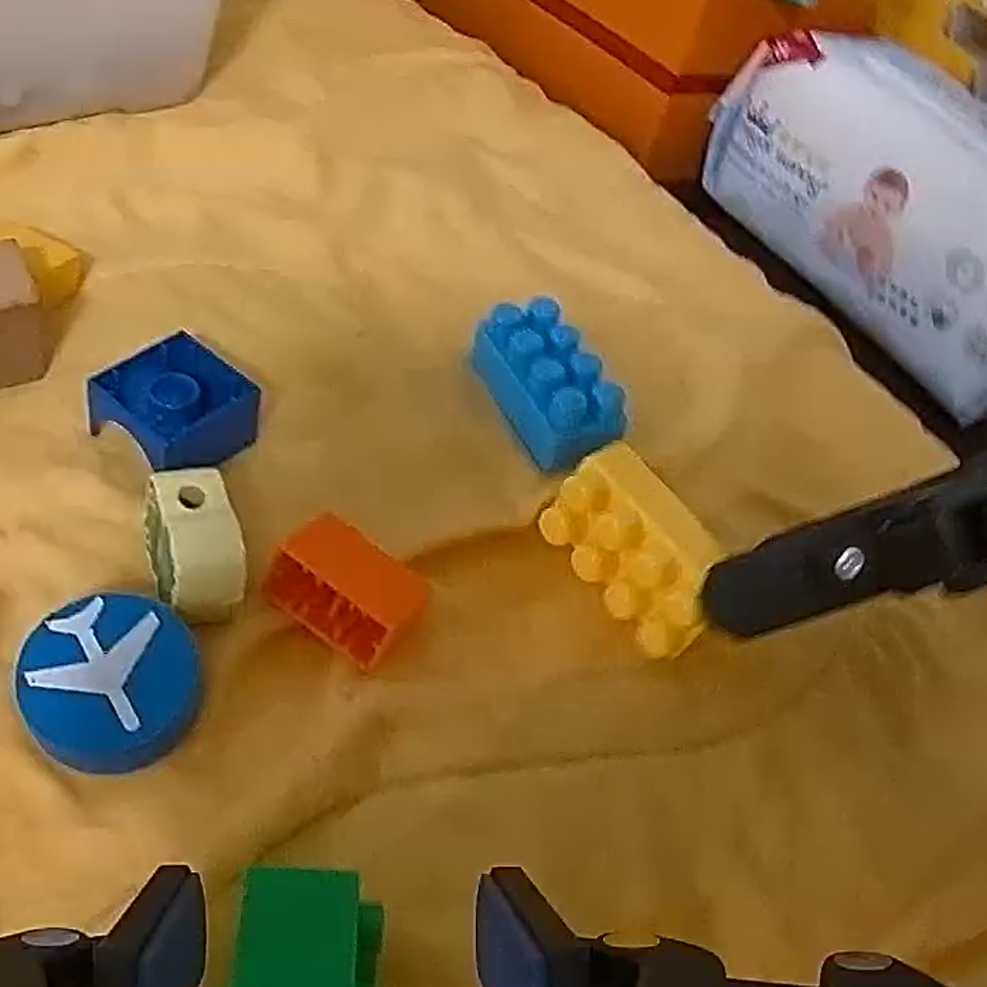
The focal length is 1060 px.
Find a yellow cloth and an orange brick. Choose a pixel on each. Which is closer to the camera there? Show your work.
Yellow cloth: at (483, 215), depth ≈ 33.3 cm
Orange brick: at (344, 591), depth ≈ 22.1 cm
Comparison: 22.1 < 33.3
Closer: orange brick
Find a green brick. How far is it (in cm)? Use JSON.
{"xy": [302, 980], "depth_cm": 15.8}
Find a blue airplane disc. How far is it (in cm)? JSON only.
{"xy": [108, 683], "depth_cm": 20.7}
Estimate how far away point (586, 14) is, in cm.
37.7
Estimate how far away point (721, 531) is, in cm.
27.0
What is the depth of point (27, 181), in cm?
31.1
